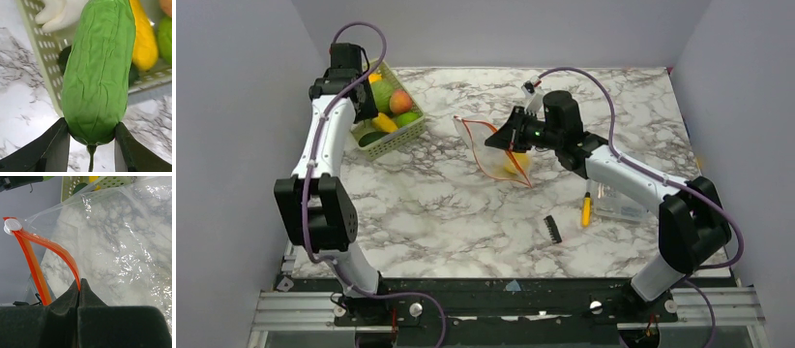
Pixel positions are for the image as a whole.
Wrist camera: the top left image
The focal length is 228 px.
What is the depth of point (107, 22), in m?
0.139
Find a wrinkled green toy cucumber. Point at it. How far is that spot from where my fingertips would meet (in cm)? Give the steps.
Where the fingertips would meet: pixel (90, 126), depth ≈ 14.9 cm
Wrinkled green toy cucumber: pixel (99, 60), depth ≈ 13.4 cm
Ahead = object depth - fingertip depth = 13.4 - 14.9 = -1.5 cm
Right of the fingertips ≈ 0.6 cm
Down from the fingertips ≈ -4.1 cm
Distance = √(ahead² + right² + down²) = √((-1.5)² + 0.6² + (-4.1)²) = 4.4 cm
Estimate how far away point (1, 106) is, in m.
0.334
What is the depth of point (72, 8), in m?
0.224
